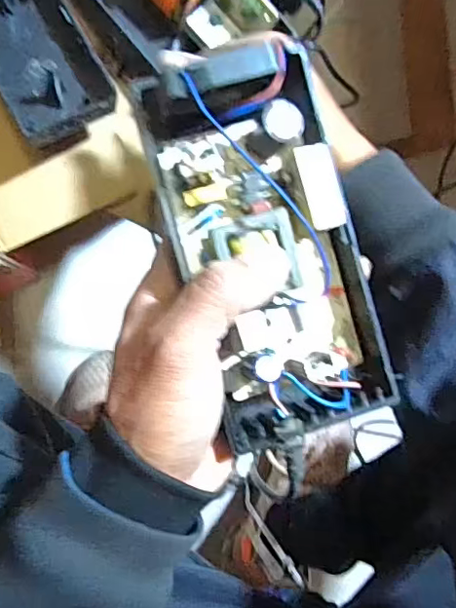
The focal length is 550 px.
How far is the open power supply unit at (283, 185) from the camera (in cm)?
24.7
